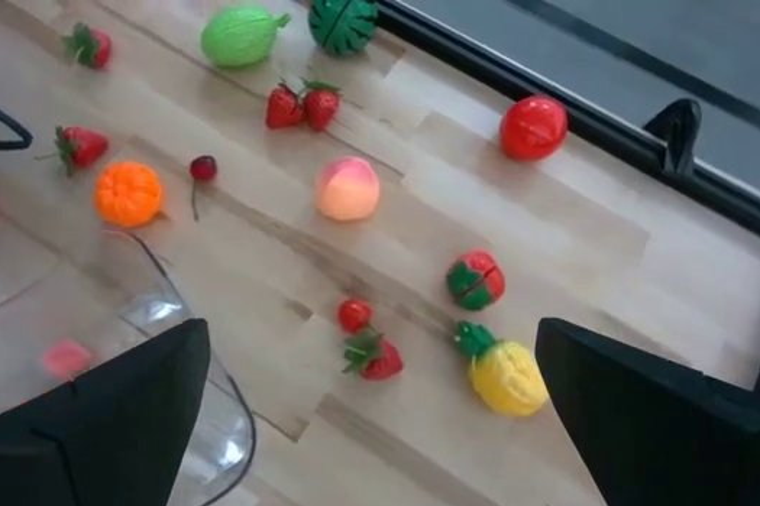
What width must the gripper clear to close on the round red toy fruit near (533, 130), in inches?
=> 2.1 in
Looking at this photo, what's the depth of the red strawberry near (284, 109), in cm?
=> 40.3 cm
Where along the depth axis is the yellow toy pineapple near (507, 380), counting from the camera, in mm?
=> 322 mm
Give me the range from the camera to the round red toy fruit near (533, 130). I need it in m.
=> 0.395 m
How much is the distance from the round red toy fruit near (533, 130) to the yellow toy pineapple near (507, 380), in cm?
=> 21.0 cm
